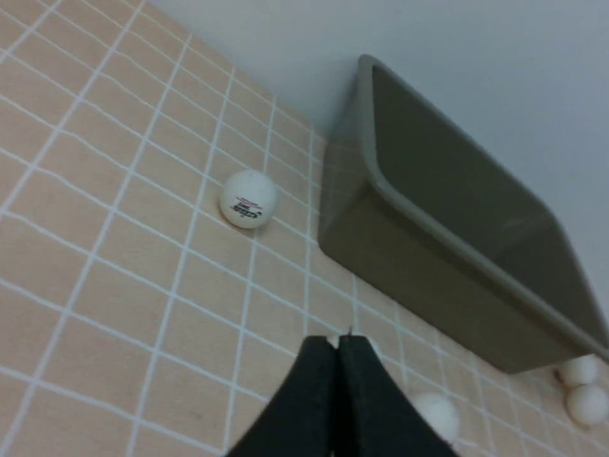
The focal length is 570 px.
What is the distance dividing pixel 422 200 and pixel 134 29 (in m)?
0.329

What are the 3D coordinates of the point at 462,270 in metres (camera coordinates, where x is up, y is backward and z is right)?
(-0.031, -0.423, 0.118)

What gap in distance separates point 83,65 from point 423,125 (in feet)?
1.036

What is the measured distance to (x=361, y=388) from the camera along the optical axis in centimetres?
9.1

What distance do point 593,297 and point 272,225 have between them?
1.085 feet

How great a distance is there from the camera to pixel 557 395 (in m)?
0.582

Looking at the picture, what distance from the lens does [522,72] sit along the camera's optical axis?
21.45 inches

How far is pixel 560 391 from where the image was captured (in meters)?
0.594

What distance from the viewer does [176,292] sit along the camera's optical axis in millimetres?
325

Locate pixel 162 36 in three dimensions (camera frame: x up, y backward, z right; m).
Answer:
(0.164, -0.497, -0.121)

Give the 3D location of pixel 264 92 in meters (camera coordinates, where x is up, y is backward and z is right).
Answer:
(0.133, -0.562, -0.039)

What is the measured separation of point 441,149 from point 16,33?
38.5cm

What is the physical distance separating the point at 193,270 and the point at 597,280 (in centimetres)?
56.1

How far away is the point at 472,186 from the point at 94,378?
0.452 metres

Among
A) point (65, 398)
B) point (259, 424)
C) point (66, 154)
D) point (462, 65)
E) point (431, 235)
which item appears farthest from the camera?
point (462, 65)

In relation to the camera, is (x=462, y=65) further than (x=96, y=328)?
Yes

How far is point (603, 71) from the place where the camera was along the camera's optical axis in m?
0.538

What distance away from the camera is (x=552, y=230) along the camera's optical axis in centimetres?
62.2

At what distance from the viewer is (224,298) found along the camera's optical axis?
34.6cm

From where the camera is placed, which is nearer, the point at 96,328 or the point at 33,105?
the point at 96,328

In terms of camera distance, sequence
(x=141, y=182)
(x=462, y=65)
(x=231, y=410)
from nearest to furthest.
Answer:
(x=231, y=410), (x=141, y=182), (x=462, y=65)

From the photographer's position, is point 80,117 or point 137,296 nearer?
point 137,296

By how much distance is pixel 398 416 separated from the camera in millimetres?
83
